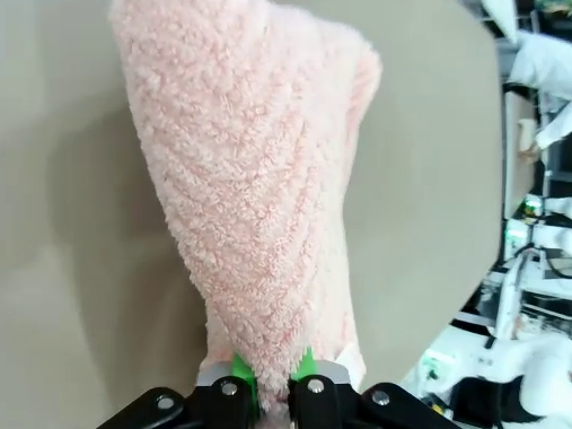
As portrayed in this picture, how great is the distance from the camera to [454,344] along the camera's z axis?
94.7cm

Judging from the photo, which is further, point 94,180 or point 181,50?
point 94,180

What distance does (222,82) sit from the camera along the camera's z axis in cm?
9.5

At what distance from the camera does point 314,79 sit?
110 millimetres

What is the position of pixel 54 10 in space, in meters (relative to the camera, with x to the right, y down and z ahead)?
(-0.112, -0.101, 0.160)

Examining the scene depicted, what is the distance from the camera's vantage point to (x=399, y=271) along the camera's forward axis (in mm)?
487

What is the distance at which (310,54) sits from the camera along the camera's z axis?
109 millimetres

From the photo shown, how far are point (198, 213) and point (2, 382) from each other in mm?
151

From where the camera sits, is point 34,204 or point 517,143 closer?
point 34,204

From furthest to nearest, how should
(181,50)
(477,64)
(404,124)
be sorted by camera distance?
(477,64), (404,124), (181,50)

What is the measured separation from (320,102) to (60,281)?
0.154m

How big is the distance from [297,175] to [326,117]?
19mm

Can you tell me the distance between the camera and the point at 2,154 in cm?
15.3

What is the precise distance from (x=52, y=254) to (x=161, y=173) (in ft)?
0.376

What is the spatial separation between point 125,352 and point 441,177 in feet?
1.678

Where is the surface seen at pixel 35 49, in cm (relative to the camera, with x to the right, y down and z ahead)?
(-11.7, -7.9, 15.7)

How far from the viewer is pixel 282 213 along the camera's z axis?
0.357 ft

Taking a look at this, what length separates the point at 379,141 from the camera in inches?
16.36

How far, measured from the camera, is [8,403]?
157 mm

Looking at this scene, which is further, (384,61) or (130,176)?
(384,61)

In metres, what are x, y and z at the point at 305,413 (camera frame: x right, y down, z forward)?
(0.005, 0.050, 0.094)

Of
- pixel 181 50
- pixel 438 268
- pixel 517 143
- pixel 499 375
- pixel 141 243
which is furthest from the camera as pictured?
pixel 517 143

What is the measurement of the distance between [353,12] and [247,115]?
1.061 feet
